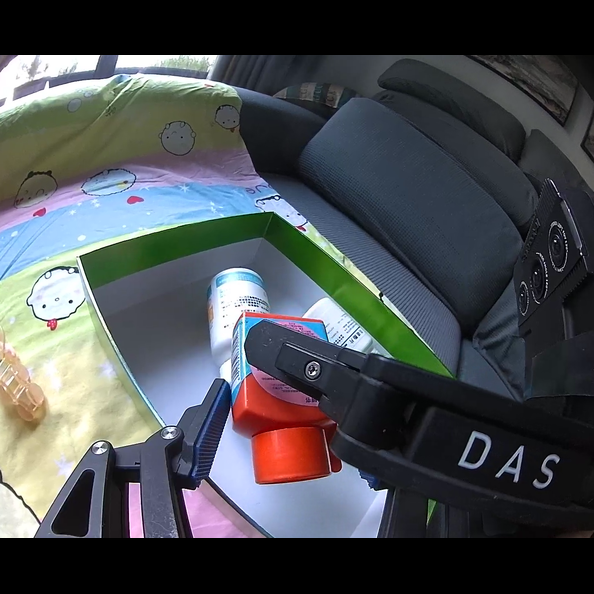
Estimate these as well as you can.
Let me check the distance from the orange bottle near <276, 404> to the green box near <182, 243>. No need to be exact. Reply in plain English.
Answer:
Straight line: 16 centimeters.
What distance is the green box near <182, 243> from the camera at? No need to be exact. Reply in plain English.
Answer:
That's 20 centimeters.
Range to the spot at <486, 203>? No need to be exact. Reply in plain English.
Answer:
The camera is 51 centimeters from the spot at <486, 203>.
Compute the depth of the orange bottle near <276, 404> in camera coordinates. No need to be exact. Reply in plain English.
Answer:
Somewhere near 9 centimeters.
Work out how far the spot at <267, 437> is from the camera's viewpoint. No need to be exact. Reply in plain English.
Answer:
It's roughly 9 centimeters from the lens.
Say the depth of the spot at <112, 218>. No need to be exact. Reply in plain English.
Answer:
Somewhere near 25 centimeters.
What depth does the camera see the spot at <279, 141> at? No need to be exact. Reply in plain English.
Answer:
I'd say 60 centimeters.
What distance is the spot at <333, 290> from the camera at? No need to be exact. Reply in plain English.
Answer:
Looks like 25 centimeters.
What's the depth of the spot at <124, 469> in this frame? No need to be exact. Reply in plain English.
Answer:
5 centimeters or so.
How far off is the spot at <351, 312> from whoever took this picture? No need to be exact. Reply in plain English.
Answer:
Roughly 25 centimeters.
